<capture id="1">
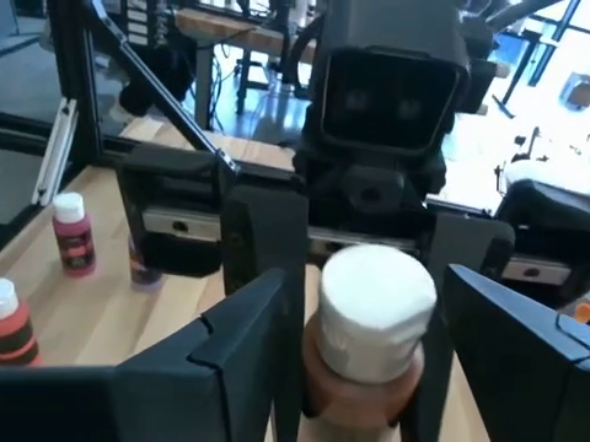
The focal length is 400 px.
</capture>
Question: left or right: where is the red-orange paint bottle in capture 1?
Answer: left

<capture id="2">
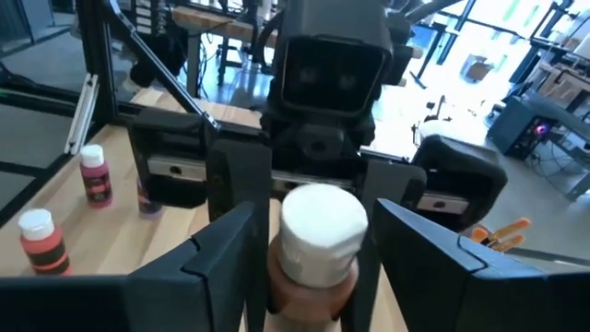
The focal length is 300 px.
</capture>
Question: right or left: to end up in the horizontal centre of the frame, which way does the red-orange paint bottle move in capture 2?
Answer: right

